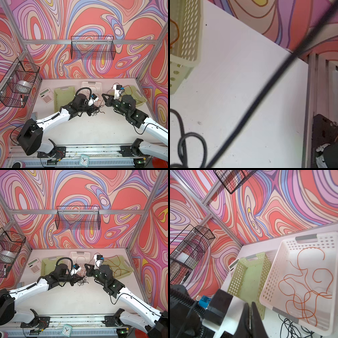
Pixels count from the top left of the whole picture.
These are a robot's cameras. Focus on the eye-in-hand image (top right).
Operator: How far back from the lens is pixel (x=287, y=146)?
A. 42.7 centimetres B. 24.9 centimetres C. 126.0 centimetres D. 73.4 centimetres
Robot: A
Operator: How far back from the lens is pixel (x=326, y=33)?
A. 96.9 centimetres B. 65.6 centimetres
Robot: B
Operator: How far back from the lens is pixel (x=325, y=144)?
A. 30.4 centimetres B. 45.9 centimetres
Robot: B
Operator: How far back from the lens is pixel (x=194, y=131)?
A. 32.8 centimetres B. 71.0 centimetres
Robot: A
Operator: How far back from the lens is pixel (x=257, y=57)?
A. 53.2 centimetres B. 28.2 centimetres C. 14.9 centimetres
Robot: A
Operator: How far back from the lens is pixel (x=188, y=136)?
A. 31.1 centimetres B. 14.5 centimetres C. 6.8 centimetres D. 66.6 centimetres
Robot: A
